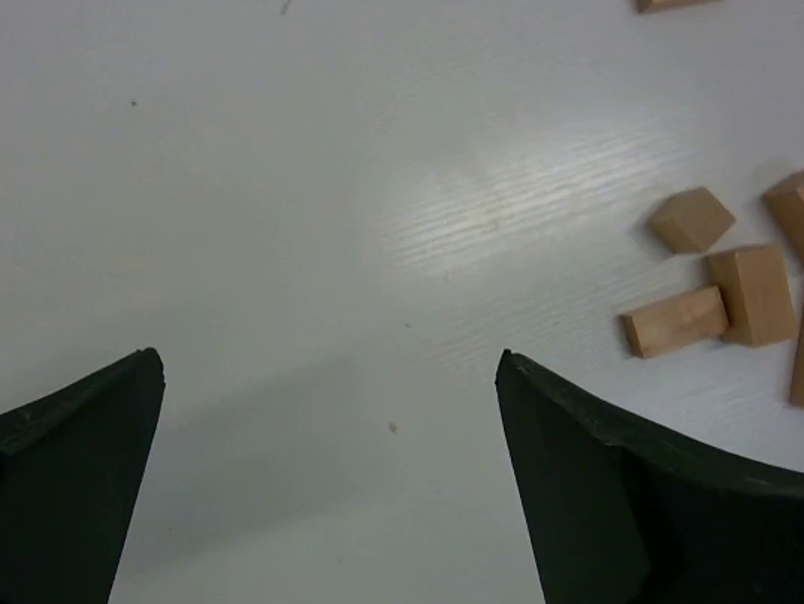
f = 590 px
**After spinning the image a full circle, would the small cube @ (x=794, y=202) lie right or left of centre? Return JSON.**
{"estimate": "right"}

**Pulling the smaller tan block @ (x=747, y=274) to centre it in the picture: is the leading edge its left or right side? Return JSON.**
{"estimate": "left"}

